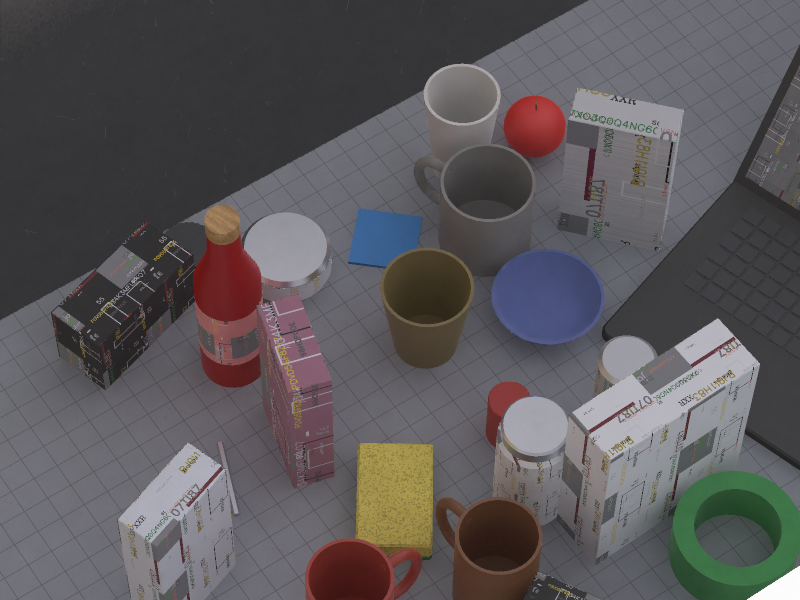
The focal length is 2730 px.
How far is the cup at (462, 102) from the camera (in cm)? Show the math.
Physical size: about 7.8 cm
Endpoints: (458, 64), (468, 146)
Size in the image = sqrt((468 - 458)^2 + (146 - 64)^2) = 83 px
Depth = focal length * physical size / size in the image = 2730 * 7.8 / 83 = 256.6 cm
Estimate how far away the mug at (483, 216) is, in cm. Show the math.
Physical size: about 12.1 cm
Endpoints: (467, 147), (496, 273)
Size in the image = sqrt((496 - 467)^2 + (273 - 147)^2) = 129 px
Depth = focal length * physical size / size in the image = 2730 * 12.1 / 129 = 256.1 cm
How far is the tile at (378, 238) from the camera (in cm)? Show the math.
Physical size: about 6.1 cm
Endpoints: (353, 235), (417, 244)
Size in the image = sqrt((417 - 353)^2 + (244 - 235)^2) = 65 px
Depth = focal length * physical size / size in the image = 2730 * 6.1 / 65 = 256.2 cm
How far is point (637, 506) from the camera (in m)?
2.359
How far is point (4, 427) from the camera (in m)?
2.473
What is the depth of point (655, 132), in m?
2.434
